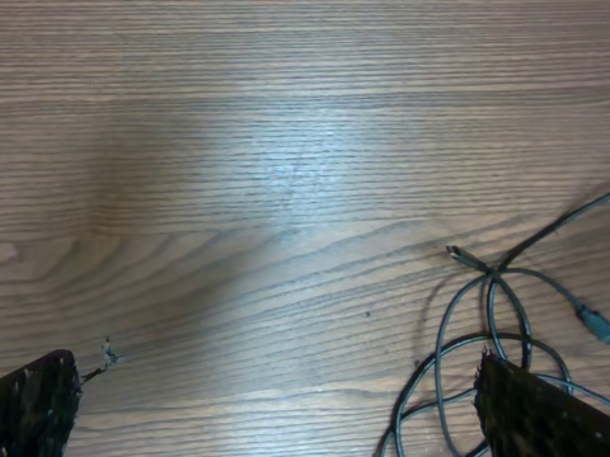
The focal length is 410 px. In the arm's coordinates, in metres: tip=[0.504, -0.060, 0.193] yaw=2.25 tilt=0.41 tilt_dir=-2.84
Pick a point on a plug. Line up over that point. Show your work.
Plug: pixel (596, 323)
Spot straight below the gripper: (236, 255)
Error right in the image ≈ 0.287 m
Error up in the image ≈ -0.055 m
Image right, in the arm's axes = (cos(yaw), sin(yaw)) = (cos(2.25), sin(2.25)) = (-0.628, 0.778)
Image up, in the arm's axes = (-sin(yaw), cos(yaw)) = (-0.778, -0.628)
Move = error right * image right + error up * image up = 0.287 * (-0.628, 0.778) + (-0.055) * (-0.778, -0.628) = (-0.137, 0.258) m
Target = tip + move = (0.504, -0.060) + (-0.137, 0.258) = (0.367, 0.198) m
Distance to move = sqrt((-0.137)^2 + 0.258^2) = 0.292 m
Lined up already (within 0.02 m)? 0.292 >= 0.02, so no
